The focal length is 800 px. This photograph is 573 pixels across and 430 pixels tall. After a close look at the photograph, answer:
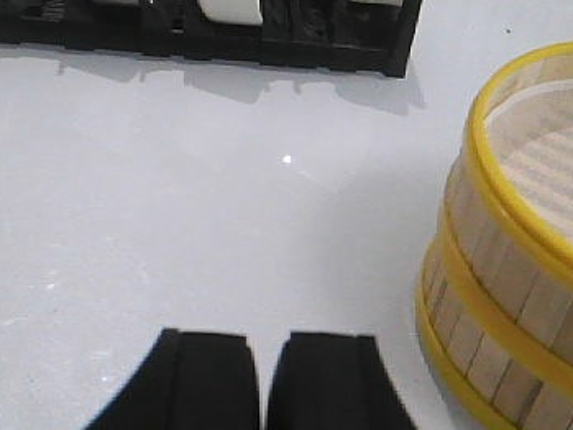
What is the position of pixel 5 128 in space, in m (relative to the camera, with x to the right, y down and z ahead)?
(-0.193, -0.059, 0.551)

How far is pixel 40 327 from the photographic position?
42.3cm

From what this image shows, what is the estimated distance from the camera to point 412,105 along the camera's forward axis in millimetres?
639

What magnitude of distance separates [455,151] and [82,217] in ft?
0.91

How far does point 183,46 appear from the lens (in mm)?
643

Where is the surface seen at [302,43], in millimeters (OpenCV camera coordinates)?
(13, -138, 647)

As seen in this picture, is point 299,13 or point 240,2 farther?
point 299,13

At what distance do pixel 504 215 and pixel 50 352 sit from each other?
0.23 m

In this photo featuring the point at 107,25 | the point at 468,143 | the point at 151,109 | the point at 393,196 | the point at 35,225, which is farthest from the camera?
the point at 107,25

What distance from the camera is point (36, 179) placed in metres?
0.52

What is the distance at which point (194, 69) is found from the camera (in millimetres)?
641

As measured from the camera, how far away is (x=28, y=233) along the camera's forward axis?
0.48 meters

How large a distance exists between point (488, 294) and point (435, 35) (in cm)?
41.2

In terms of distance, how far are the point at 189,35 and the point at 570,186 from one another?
0.34m

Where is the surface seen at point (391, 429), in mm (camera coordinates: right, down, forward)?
(12, 25, 95)

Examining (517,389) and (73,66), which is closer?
(517,389)

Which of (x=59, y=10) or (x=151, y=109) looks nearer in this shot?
(x=151, y=109)

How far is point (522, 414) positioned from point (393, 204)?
188mm

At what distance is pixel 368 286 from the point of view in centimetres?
47.8

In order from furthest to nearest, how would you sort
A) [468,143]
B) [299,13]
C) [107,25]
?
[299,13]
[107,25]
[468,143]

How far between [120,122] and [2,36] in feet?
0.46

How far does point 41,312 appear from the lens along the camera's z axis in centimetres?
43.1

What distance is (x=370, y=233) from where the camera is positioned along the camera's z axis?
0.52m
